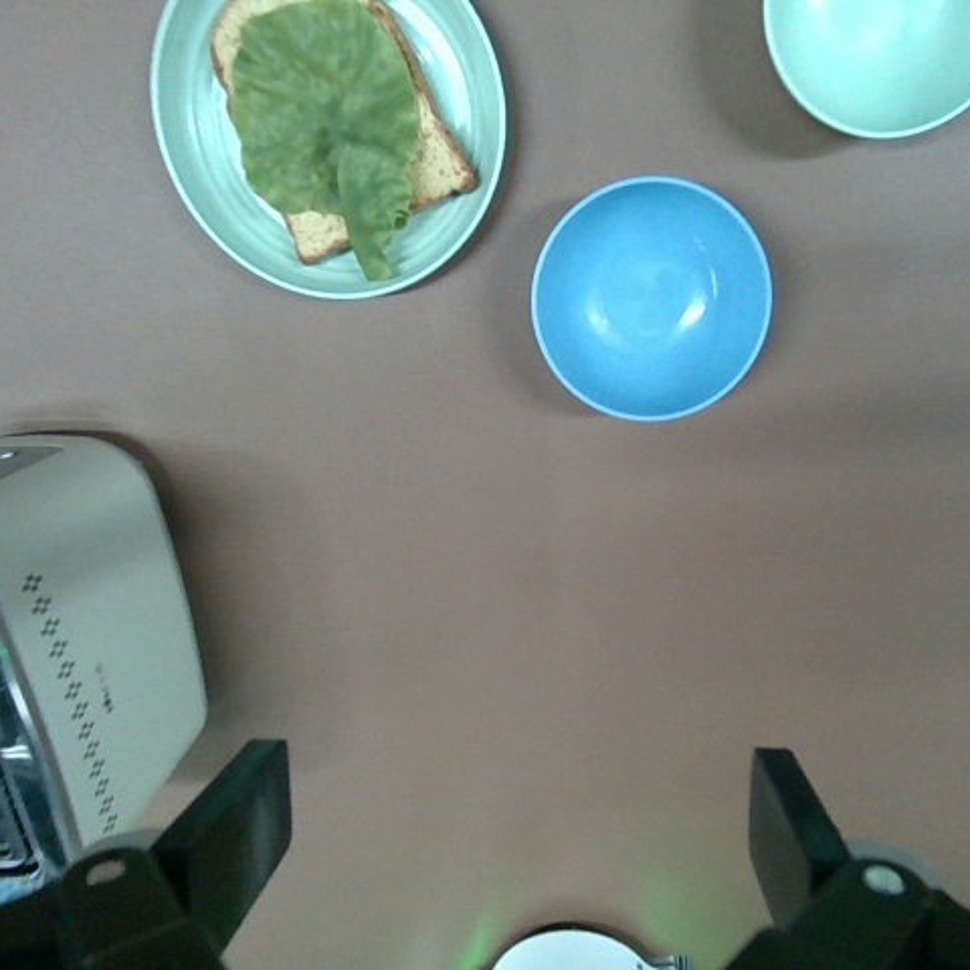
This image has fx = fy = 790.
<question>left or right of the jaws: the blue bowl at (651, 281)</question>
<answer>right</answer>
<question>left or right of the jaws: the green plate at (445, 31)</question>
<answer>left</answer>
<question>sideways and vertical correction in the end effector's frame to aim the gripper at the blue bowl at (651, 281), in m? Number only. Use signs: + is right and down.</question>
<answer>(0.060, -0.165)</answer>
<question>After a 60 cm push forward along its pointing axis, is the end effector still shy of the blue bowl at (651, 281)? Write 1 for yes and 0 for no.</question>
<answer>0</answer>
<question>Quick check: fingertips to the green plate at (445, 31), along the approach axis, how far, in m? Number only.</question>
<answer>0.300</answer>
